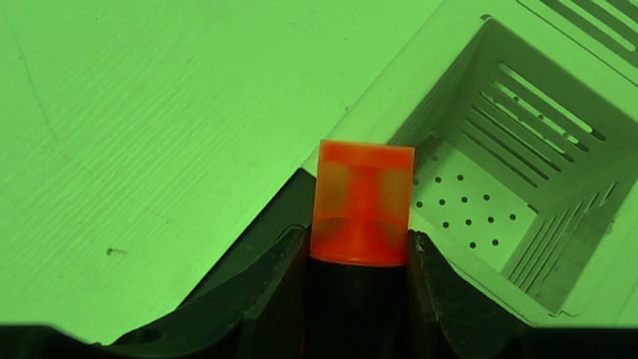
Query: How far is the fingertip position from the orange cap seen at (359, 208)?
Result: Approximately 20 millimeters
